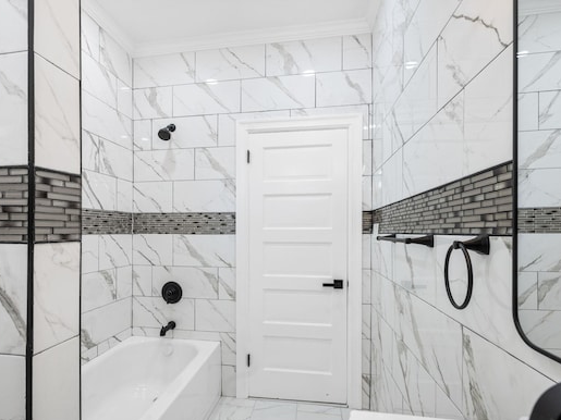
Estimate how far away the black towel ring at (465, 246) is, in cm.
82.4
